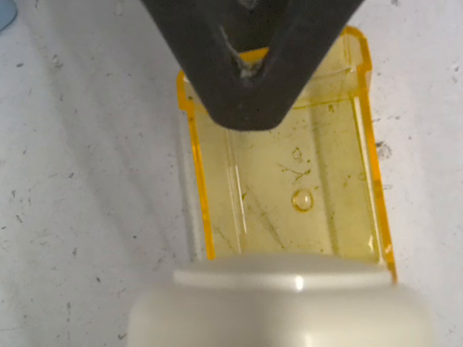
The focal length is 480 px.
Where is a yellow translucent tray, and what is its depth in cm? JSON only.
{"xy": [290, 183], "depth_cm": 14.0}
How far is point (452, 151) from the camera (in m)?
0.134
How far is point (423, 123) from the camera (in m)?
0.136
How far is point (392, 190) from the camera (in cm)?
13.5
